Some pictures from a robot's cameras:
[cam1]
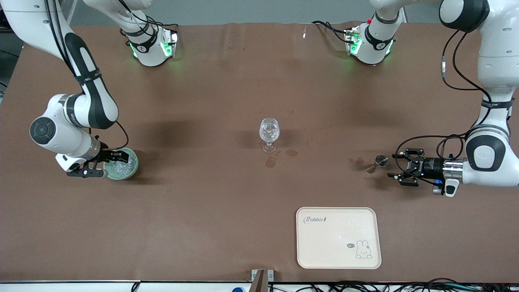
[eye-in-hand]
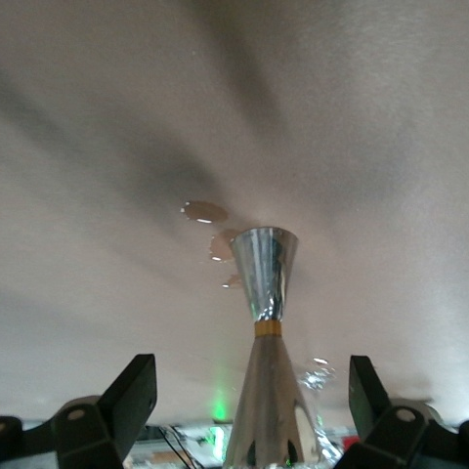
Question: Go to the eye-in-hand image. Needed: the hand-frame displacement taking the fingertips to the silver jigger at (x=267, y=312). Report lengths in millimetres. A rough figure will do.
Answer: 6 mm right, then 19 mm up, then 42 mm forward.

